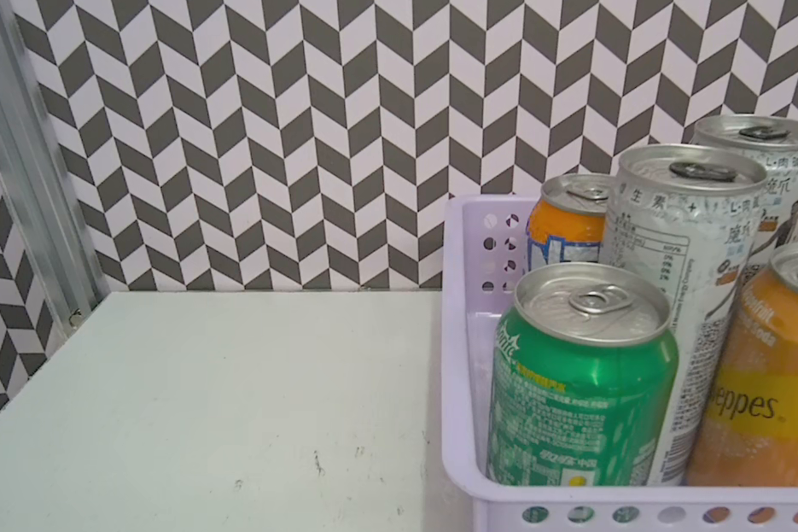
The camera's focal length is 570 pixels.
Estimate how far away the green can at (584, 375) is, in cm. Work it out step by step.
Real span: about 6.3 cm
Edges: (493, 369), (671, 382)
Span in the image = sqrt((671 - 493)^2 + (382 - 369)^2) = 178 px
Distance from the camera = focal length * real span / span in the image = 570 * 6.3 / 178 = 20.2 cm
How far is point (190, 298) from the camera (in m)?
0.448
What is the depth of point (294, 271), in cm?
48.1
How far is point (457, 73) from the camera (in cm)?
40.5
